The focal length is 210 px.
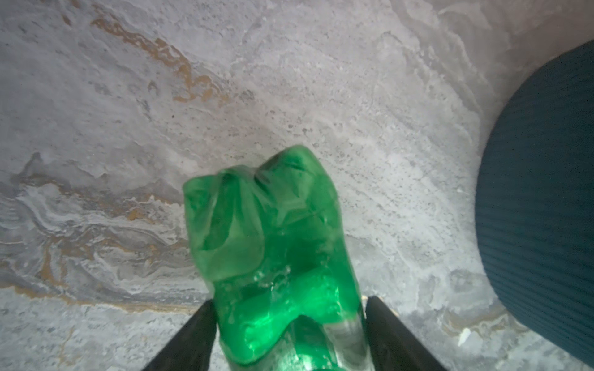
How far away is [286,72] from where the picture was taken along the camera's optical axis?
0.381ft

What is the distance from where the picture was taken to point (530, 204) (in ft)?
0.358

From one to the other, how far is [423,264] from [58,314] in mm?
209

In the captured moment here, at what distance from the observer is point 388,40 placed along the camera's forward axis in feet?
0.403

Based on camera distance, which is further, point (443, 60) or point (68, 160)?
point (443, 60)

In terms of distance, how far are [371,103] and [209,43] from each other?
0.312ft

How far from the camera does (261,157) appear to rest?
117 millimetres

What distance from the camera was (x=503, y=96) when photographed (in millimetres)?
135

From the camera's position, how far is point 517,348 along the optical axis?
149 mm

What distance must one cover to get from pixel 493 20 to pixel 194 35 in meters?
0.181

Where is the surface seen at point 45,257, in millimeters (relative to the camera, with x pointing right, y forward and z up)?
(-125, 106, -31)

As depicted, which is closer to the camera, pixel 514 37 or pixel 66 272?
pixel 66 272

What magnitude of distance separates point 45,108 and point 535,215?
0.827 ft

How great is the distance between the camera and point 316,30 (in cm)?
11.7

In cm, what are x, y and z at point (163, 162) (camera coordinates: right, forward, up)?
(-6.7, 11.1, 1.5)

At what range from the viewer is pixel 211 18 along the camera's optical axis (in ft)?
0.359
